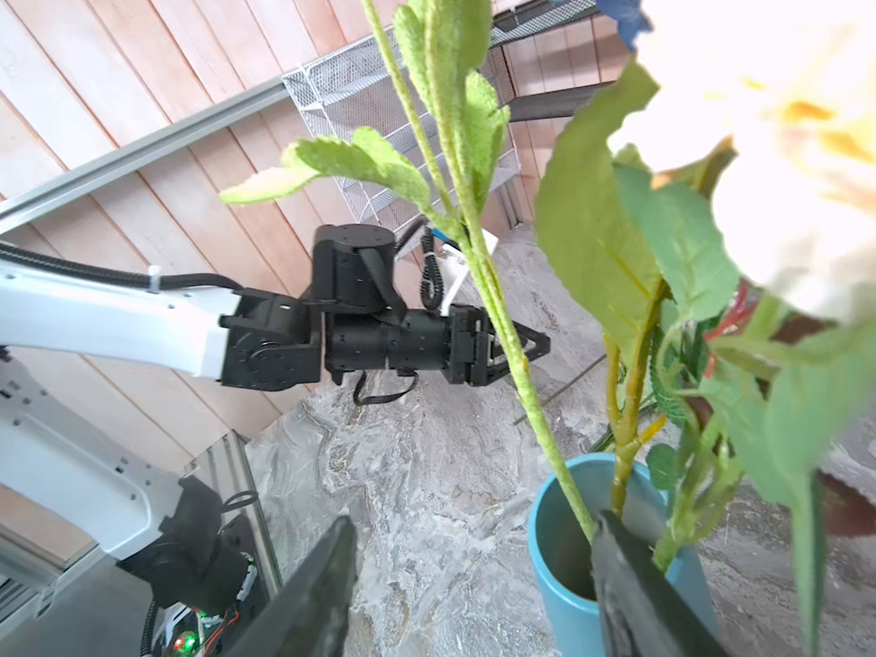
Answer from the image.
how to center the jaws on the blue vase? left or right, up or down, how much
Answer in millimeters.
right by 49, down by 113
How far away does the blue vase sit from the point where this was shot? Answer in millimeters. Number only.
207
